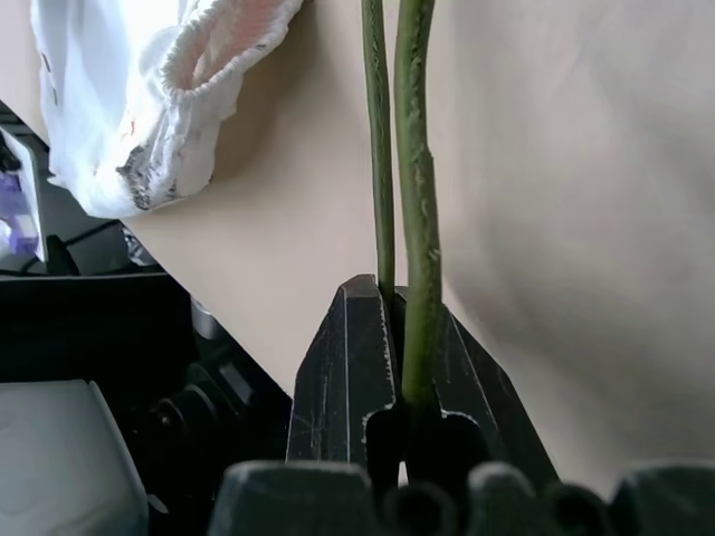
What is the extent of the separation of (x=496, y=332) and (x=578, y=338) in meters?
0.019

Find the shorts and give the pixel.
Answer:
(144,99)

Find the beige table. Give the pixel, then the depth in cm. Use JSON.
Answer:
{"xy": [582, 225], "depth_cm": 8.7}

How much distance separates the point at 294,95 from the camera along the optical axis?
13.4 cm

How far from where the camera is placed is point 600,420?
0.091 metres

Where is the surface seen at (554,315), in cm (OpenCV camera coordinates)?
(4.3, 1.0, 9.4)

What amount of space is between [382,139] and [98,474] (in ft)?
0.944

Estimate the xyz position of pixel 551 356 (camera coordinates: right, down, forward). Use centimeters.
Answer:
(4.4, 2.0, 9.6)

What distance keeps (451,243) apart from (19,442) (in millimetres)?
300

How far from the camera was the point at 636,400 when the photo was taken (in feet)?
0.280

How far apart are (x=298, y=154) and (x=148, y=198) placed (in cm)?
6.7

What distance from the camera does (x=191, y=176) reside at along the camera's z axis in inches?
6.20

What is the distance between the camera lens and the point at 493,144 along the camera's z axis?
0.316 ft

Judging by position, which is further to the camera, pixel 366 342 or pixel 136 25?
pixel 136 25

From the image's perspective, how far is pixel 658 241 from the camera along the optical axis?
0.256 ft

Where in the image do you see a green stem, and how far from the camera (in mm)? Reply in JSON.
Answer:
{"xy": [415, 201], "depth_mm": 56}

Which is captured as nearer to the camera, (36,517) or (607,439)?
(607,439)

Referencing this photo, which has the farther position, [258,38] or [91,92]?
[91,92]

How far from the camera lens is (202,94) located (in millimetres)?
129

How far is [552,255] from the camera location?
3.62 inches
